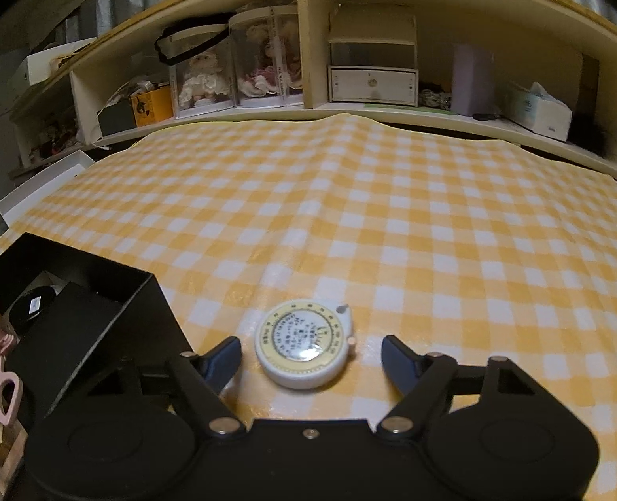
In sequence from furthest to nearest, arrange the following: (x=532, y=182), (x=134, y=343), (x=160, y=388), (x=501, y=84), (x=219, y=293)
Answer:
(x=501, y=84) → (x=532, y=182) → (x=219, y=293) → (x=134, y=343) → (x=160, y=388)

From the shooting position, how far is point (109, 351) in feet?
0.310

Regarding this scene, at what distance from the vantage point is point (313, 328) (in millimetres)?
153

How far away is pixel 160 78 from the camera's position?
2.129 ft

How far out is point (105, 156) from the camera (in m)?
0.651

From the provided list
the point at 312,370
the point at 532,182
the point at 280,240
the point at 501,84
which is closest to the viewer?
the point at 312,370

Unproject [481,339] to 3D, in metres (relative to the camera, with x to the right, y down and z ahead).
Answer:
(0.104, 0.052, 0.149)

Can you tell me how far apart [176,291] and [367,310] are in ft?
0.437

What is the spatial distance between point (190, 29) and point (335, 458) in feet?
2.360

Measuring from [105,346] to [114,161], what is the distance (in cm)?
48.9

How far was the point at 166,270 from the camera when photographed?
21.2cm

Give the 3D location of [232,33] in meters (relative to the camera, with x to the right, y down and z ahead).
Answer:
(-0.167, -0.478, 0.500)

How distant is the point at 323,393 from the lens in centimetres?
13.9

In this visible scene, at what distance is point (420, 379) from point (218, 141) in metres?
0.441

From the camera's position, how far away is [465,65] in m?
0.392

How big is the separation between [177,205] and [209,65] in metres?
0.458

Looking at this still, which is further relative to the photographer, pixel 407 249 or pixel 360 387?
pixel 407 249

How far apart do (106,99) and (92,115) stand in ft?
0.233

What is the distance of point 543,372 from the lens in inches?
4.79

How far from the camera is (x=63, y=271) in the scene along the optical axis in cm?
16.7

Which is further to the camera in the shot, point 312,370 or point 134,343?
point 312,370

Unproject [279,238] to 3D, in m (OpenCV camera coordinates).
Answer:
(-0.022, -0.009, 0.231)

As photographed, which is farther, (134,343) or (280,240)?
(280,240)
